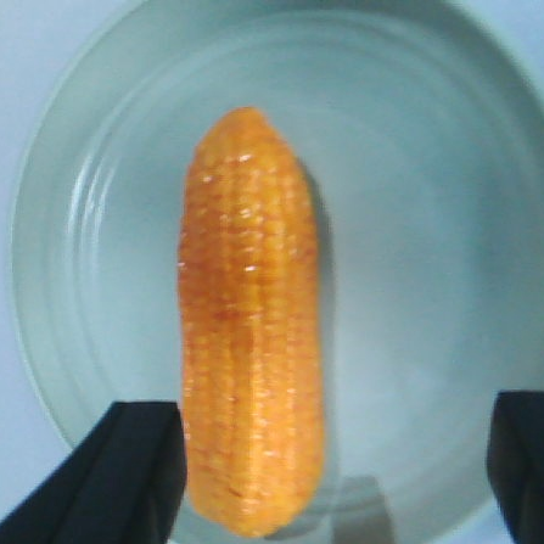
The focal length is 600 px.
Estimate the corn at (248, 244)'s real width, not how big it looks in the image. 4.2 centimetres
